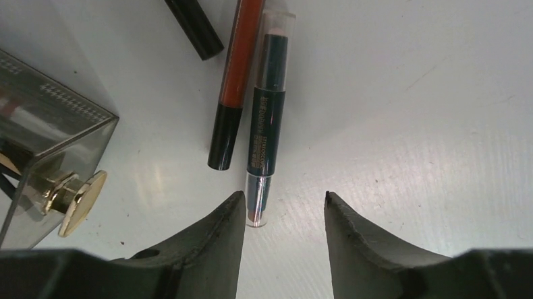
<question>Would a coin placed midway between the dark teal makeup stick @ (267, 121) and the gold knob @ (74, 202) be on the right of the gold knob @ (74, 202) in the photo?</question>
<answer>Yes.</answer>
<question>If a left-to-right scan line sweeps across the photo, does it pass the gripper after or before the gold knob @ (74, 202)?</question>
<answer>After.</answer>
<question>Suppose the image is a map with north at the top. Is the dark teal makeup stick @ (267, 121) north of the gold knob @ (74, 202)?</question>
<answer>Yes.</answer>
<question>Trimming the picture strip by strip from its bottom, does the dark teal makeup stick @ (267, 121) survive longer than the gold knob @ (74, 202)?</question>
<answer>Yes.</answer>
